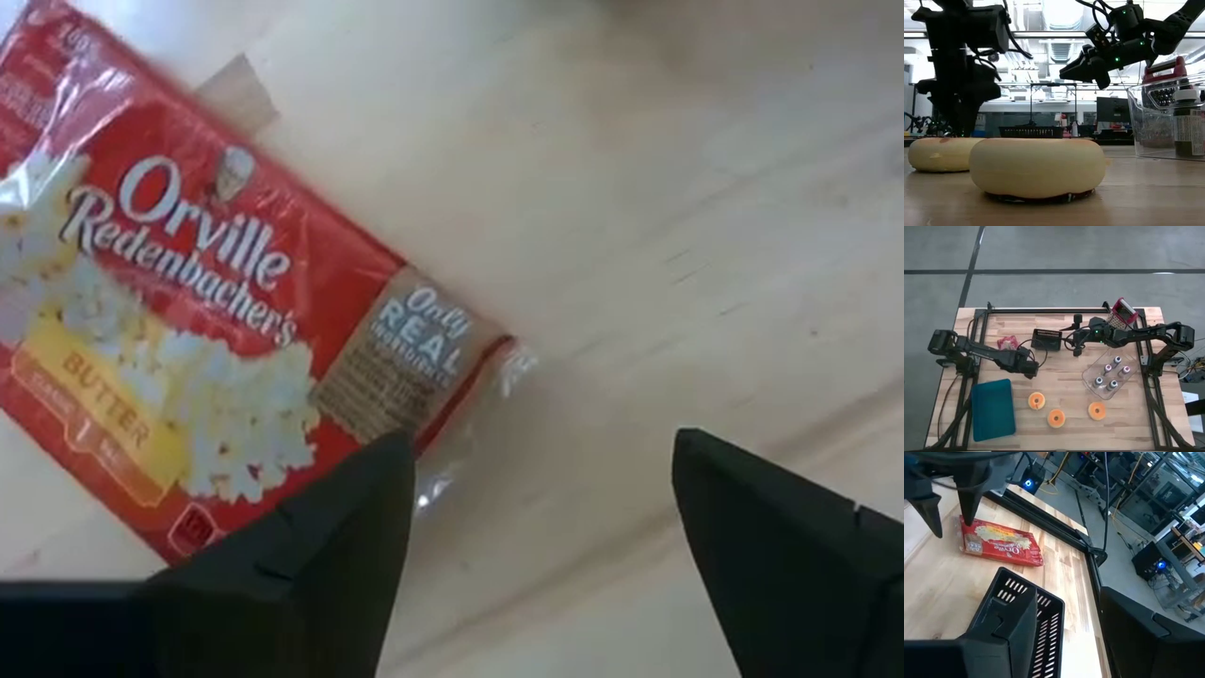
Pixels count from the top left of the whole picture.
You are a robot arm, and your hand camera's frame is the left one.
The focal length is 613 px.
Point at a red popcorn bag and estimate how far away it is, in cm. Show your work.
Position in the image: (184, 322)
Edge pixels: (55, 457), (279, 163)
Apparent size = sqrt((279 - 55)^2 + (457 - 163)^2) = 370 px
Real size ≈ 10.1 cm
Depth = focal length * real size / apparent size = 613 * 10.1 / 370 = 16.7 cm
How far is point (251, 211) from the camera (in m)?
0.150
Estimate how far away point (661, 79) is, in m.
0.148
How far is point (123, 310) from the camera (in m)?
0.157
